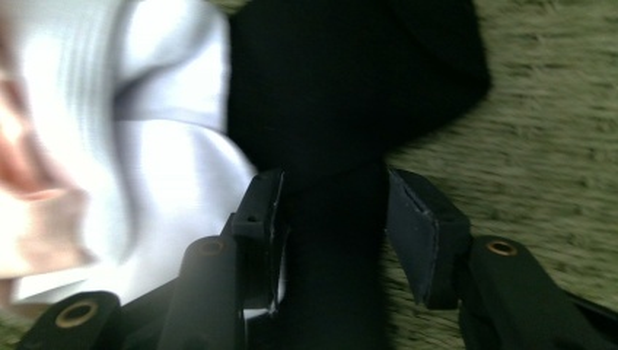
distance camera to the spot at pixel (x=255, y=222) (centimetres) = 7
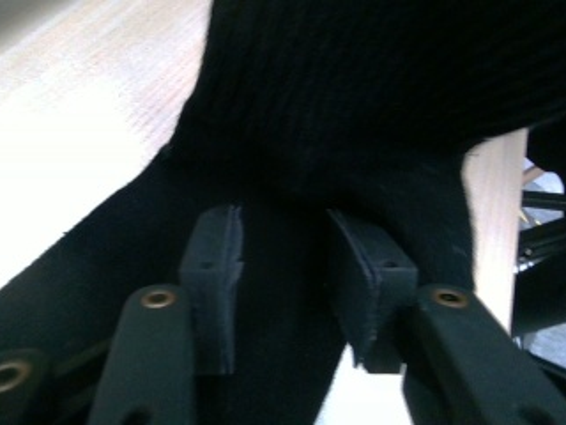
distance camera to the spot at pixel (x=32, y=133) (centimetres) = 10
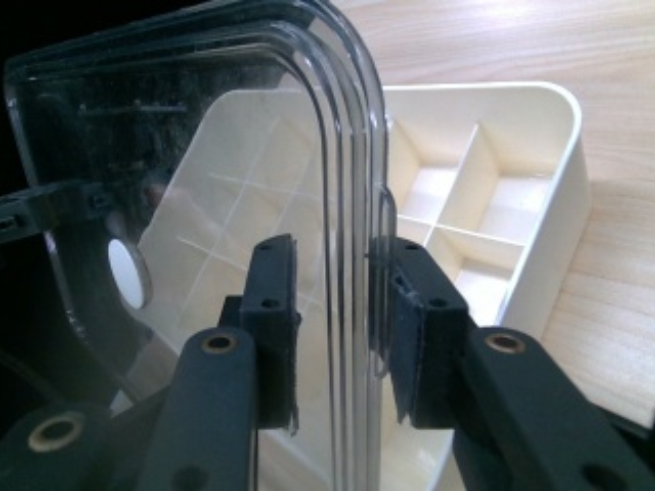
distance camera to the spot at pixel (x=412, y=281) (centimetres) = 8
